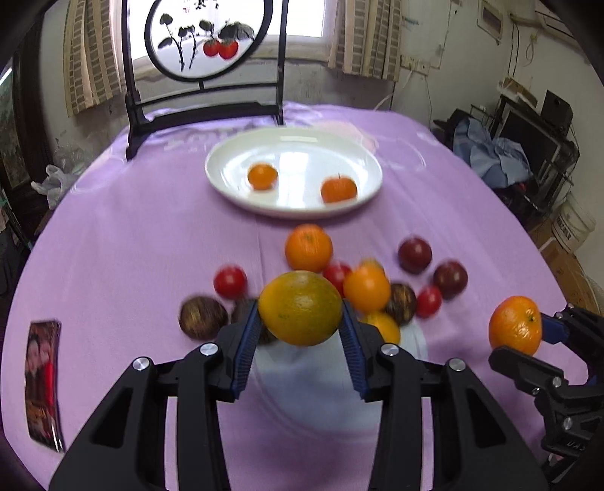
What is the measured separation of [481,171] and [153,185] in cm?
117.4

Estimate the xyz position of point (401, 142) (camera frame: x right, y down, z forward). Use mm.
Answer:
(237, -244, 455)

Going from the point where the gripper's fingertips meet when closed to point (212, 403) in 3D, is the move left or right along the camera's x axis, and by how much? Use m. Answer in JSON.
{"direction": "left", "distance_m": 0.026}

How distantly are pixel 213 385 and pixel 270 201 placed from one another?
9.67 inches

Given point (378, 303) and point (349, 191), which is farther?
point (349, 191)

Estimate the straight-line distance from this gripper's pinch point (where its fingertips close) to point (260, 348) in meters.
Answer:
0.071

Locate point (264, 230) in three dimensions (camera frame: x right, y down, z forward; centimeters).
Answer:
(-3.8, -2.0, 25.9)

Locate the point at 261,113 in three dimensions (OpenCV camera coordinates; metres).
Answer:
(-0.083, -0.300, 0.449)

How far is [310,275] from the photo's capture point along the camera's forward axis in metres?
0.108

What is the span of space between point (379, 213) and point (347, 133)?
0.252 metres

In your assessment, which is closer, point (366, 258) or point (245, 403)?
point (245, 403)

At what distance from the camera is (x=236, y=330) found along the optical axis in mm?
91

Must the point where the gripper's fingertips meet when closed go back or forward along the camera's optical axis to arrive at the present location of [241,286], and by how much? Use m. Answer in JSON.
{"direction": "forward", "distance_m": 0.064}

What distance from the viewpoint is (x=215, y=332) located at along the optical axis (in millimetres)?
169

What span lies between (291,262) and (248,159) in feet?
0.731

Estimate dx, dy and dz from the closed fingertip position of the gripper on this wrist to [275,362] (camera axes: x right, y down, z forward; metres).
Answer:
(-0.018, 0.056, 0.038)

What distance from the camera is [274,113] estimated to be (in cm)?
44.8

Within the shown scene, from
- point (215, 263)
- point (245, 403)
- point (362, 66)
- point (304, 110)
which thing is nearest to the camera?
point (245, 403)

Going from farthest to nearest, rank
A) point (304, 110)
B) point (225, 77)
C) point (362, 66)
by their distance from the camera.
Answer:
1. point (225, 77)
2. point (362, 66)
3. point (304, 110)

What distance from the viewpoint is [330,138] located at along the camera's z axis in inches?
15.37

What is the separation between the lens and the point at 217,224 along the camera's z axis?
0.262 meters

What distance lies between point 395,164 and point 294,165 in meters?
0.188

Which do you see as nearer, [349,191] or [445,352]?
[445,352]

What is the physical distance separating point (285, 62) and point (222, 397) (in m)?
1.182

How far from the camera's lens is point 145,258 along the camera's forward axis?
0.723ft

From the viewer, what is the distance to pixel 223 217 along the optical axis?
0.886 ft

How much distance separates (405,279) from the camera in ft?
0.749
